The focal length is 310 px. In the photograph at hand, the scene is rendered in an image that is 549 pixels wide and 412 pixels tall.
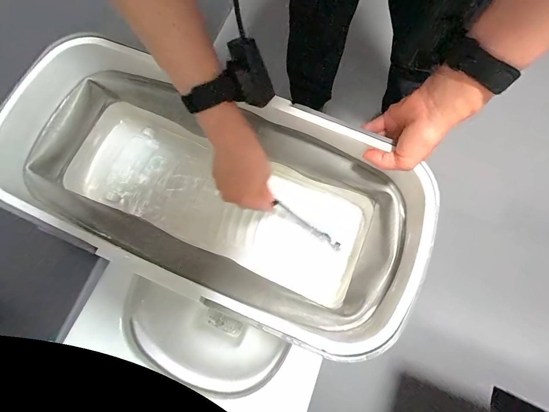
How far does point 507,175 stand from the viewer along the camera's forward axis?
126.8cm

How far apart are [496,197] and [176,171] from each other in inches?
51.89

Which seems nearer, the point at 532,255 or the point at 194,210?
the point at 194,210

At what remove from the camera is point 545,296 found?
1.126 meters

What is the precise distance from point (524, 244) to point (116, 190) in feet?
4.669

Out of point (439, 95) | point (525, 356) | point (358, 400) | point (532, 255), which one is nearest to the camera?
point (439, 95)

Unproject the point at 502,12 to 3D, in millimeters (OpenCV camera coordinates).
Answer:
(194, -165, 256)

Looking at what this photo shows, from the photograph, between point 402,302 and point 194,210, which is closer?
point 402,302

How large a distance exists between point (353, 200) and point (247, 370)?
337mm

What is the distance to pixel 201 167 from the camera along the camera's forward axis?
1.713ft

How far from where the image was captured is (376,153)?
36.7cm

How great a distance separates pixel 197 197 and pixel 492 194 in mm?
1289

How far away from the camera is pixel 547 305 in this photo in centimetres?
110.9

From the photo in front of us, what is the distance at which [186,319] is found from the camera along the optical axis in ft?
1.929

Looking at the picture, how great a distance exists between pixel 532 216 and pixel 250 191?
1331mm

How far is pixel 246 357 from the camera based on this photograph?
56.6 centimetres

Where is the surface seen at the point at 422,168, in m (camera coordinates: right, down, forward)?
(0.166, -0.043, 0.344)

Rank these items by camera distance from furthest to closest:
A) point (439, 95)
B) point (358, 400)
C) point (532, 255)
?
1. point (532, 255)
2. point (358, 400)
3. point (439, 95)

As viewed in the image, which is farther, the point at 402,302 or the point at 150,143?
the point at 150,143

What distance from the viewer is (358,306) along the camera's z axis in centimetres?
38.0

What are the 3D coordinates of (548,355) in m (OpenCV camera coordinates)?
(0.909, 0.496, 1.040)

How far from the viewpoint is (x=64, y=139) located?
1.461ft

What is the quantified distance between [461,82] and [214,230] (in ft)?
1.252
